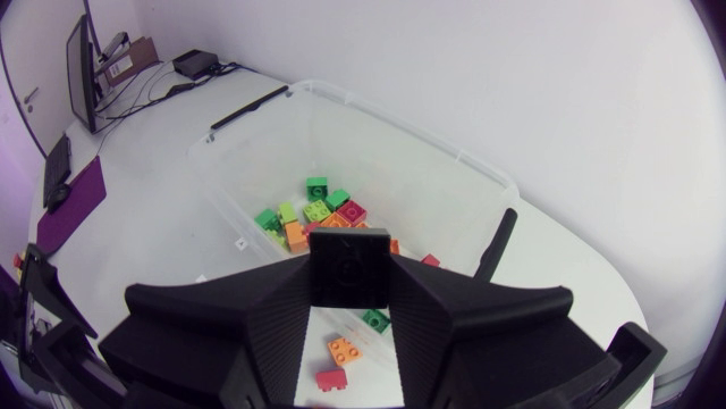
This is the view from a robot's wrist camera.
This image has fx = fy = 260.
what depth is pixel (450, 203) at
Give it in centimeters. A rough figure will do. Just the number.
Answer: 26
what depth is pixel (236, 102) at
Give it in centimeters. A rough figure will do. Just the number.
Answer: 60
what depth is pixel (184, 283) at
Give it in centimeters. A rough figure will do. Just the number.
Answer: 30
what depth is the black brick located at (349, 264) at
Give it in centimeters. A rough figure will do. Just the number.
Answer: 10
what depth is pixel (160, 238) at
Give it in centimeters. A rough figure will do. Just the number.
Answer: 35
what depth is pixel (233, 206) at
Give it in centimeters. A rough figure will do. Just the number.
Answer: 18
